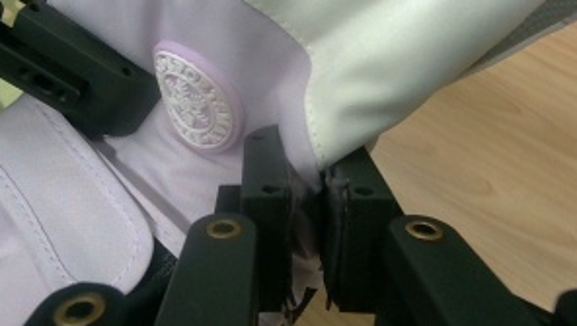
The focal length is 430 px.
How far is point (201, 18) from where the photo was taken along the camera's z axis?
3.48 inches

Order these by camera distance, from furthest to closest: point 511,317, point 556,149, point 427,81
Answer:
point 556,149 → point 427,81 → point 511,317

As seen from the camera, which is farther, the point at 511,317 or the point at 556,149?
the point at 556,149

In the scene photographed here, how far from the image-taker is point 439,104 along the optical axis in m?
0.304

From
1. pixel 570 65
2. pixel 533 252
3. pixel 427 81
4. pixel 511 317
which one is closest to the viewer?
pixel 511 317

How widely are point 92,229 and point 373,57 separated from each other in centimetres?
7.0

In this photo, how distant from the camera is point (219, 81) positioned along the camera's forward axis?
95mm

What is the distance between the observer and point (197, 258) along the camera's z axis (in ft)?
0.204

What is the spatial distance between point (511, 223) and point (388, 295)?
21.3cm

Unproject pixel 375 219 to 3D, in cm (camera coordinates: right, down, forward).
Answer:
(1.6, 1.0, 8.0)

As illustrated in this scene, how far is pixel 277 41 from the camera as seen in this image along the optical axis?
0.089 m

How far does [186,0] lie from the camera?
0.285 ft

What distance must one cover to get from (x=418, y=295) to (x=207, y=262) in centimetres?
3.1

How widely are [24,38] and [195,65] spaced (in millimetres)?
40

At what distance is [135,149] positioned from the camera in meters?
0.111

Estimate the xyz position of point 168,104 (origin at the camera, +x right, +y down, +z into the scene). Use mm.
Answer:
(-30, -14, 102)

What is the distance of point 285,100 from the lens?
0.310ft

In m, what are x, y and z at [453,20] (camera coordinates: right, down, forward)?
(0.029, -0.025, 0.075)

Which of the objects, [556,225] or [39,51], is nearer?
[39,51]

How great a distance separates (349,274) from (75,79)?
0.072 meters

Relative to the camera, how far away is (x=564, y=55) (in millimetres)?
315

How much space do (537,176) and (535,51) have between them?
10.6 cm

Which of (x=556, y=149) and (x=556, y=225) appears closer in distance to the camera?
(x=556, y=225)
